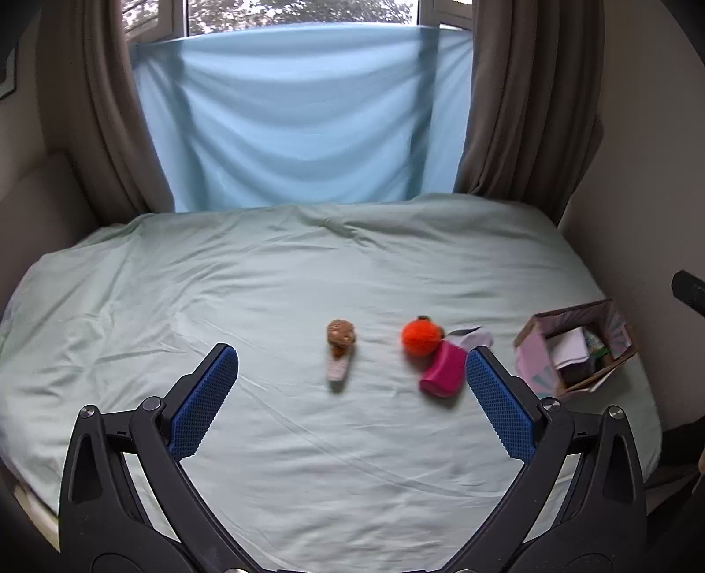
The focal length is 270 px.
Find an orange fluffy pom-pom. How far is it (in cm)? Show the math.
Pixel: (422, 337)
Edge pixels: (407, 352), (433, 322)
Size in pixels = √((433 − 407)² + (352 − 322)²) = 40 px
Actual size ≈ 7.4 cm
Distance = focal length × actual size ÷ size in pixels = 270 × 7.4 ÷ 40 = 50.0 cm
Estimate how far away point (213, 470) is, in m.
0.32
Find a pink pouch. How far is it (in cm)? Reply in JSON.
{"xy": [444, 377], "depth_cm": 43.3}
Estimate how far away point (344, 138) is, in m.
0.93
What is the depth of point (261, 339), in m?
0.52
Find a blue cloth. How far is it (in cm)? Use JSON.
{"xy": [297, 112], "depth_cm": 84.7}
